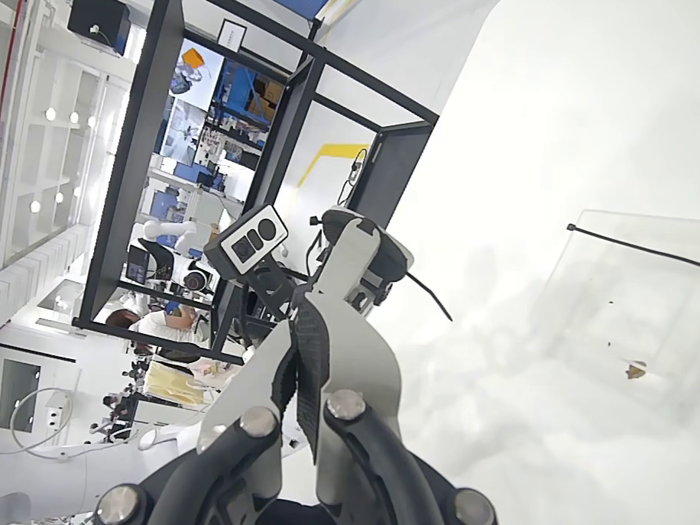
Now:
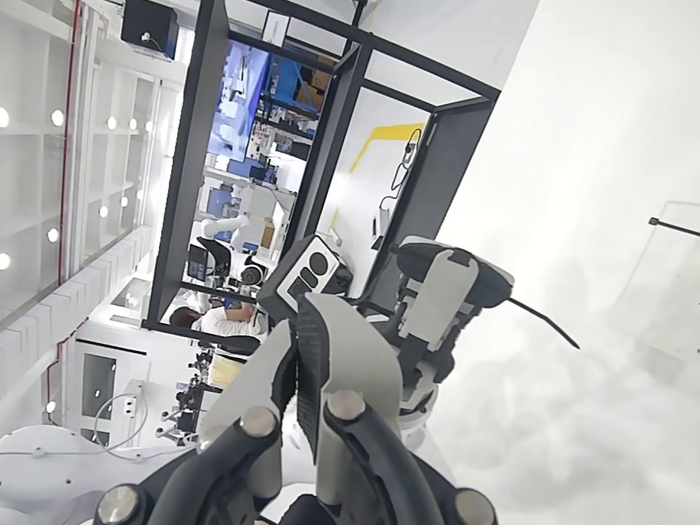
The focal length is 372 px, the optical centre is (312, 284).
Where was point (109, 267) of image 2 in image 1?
[38, 266]
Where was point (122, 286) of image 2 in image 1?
[52, 287]
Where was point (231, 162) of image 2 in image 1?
[179, 165]
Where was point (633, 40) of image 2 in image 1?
[560, 70]
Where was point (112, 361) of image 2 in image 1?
[36, 369]
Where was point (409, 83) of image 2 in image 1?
[357, 102]
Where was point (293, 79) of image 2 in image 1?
[245, 90]
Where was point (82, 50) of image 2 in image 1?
[23, 36]
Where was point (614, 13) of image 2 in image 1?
[545, 45]
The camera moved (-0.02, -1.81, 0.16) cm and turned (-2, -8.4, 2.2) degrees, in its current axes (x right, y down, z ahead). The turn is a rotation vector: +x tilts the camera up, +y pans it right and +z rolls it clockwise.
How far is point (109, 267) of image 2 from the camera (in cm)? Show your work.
In image 1: (38, 266)
Lens distortion: too large to triangulate
Depth by eye ≈ 455.5 cm
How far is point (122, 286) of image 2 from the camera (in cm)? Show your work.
In image 1: (52, 287)
Lens distortion: small
With the camera's turn undone = (52, 287) rotated by (2, 8.4, -2.2) degrees = (126, 282)
Parallax in x = 126 - 122 = 4 px, too small to triangulate
Depth by eye ≈ 484.1 cm
